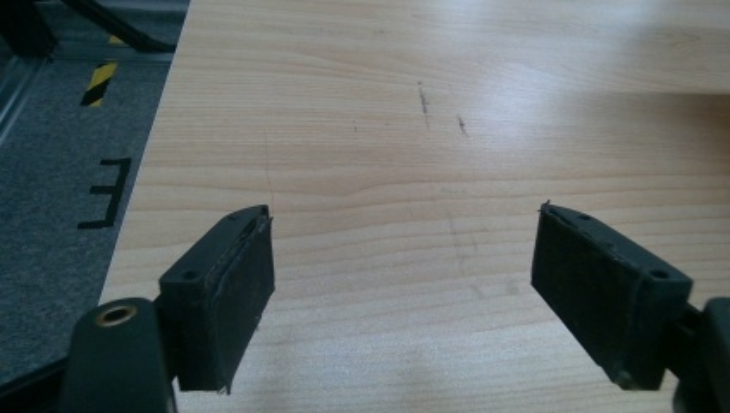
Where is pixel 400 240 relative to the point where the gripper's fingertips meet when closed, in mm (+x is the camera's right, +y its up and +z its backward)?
(5, -7, -44)

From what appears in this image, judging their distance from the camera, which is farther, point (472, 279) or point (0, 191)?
point (0, 191)

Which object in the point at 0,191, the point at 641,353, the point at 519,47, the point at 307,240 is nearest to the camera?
the point at 641,353

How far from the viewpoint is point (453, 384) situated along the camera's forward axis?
128mm

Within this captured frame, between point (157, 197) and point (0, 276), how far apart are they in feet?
2.570

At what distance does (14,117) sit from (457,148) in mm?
1111

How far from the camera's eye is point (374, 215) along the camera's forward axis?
16.2 cm

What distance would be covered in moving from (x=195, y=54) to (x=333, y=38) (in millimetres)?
83

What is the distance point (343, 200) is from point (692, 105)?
28.8cm

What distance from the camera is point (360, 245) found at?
0.153 meters

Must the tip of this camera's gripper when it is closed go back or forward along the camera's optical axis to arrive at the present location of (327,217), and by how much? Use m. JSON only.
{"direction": "forward", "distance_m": 0.044}

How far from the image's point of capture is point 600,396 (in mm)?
134

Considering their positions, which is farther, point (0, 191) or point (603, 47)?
point (0, 191)

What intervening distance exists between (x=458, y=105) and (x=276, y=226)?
132 millimetres

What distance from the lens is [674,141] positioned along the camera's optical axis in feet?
0.805

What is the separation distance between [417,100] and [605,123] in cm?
13.0

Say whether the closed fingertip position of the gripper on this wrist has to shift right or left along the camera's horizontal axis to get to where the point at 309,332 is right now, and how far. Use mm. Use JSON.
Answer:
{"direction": "left", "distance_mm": 29}

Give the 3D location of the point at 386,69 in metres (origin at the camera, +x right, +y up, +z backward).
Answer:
(0.013, 0.083, -0.226)

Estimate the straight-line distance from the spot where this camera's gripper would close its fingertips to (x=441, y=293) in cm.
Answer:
4.7

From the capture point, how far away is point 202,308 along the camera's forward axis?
6.3 centimetres

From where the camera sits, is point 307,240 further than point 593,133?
No

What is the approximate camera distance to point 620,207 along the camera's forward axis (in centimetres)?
19.7

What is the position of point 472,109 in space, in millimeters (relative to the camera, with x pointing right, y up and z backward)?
(63, 58, -221)

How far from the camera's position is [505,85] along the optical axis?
24.4cm

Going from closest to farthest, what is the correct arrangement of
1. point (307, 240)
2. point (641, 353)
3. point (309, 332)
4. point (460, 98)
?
point (641, 353) → point (309, 332) → point (307, 240) → point (460, 98)

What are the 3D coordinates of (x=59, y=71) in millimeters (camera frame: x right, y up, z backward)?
(-806, 357, -977)

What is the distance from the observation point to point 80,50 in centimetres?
103.3
